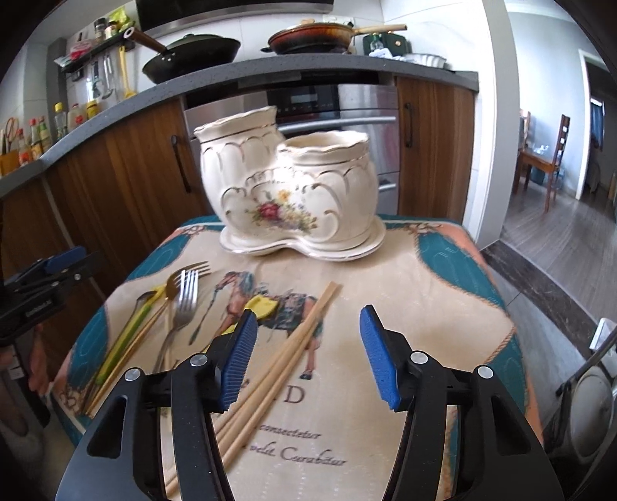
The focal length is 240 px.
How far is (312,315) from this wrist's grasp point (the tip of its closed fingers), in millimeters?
56

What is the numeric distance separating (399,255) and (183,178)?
1.656 ft

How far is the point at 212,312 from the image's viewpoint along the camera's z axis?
0.200 meters

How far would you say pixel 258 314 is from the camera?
0.191 meters

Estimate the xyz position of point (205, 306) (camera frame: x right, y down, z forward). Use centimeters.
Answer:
(-9.8, 5.0, 20.7)

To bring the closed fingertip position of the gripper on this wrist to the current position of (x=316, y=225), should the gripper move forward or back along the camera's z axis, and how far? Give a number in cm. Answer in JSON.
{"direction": "forward", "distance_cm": 6.9}

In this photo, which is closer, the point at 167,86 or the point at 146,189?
the point at 167,86

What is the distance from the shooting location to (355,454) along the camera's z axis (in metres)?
0.095

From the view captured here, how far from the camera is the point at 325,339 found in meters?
0.166

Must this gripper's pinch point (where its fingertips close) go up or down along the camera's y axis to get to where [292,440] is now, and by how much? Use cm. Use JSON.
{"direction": "down", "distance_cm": 7.2}

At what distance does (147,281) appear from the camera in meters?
0.247

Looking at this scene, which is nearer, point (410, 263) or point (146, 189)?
point (410, 263)

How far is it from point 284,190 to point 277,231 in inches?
2.02

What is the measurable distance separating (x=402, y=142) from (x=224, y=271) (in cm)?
66.9

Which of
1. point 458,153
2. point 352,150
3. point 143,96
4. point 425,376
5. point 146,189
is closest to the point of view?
point 425,376

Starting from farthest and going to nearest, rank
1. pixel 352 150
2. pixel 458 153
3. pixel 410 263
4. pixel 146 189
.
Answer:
pixel 458 153 → pixel 146 189 → pixel 410 263 → pixel 352 150

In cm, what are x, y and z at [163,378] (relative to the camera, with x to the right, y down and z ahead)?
(-5.2, 4.4, 6.4)

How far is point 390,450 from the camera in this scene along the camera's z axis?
0.092m

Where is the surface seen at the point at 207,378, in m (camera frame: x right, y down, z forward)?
(-0.034, 0.042, 0.067)

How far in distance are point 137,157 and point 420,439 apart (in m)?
0.650

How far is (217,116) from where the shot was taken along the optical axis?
45.6 cm

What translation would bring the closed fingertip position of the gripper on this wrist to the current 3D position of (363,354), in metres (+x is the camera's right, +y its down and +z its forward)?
(0.036, 0.033, 0.022)

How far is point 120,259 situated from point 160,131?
1.255 feet

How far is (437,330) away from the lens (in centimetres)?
15.3

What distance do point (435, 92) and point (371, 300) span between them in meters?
0.799

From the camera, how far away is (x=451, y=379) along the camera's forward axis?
64mm
